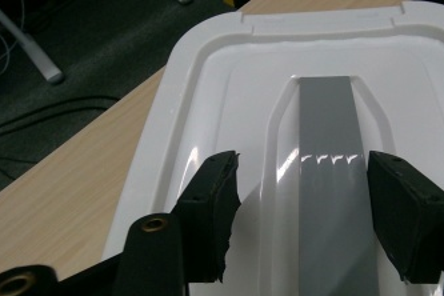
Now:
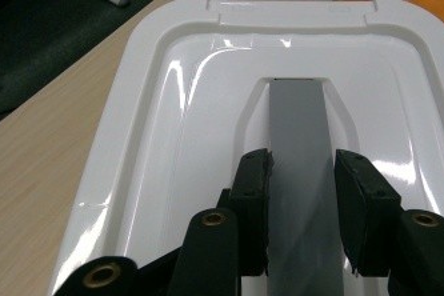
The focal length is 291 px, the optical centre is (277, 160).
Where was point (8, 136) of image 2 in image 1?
[62, 170]
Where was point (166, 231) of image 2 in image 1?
out of view
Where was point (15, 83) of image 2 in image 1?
[79, 73]
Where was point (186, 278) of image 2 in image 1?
on the gripper
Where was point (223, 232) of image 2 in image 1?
on the gripper
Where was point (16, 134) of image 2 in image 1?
[70, 168]
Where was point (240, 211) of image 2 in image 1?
on the gripper
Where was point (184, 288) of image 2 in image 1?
on the gripper
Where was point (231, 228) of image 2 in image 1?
on the gripper
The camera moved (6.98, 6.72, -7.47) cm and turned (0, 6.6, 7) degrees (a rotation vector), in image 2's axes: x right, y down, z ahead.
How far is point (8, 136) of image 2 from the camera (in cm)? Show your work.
Same point in image 1: (62, 170)
Lens distortion: small
With the camera's turn undone = (62, 170) rotated by (0, -6.6, -7) degrees = (8, 202)
Shift in y = 202 − 136 = 66 px
Pixels from centre = 202 − 160 = 42 px
Depth = (focal length × move down − pixels from centre × move ahead) ÷ shift = (291 × 6.72 − 42 × (-7.47)) ÷ 66 = (1955.52 − (-313.74)) ÷ 66 = 2269.26 ÷ 66 = 34.4 cm
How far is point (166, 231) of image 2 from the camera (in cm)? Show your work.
Same point in image 1: out of view, so can't triangulate
Depth ≈ 13.5 cm
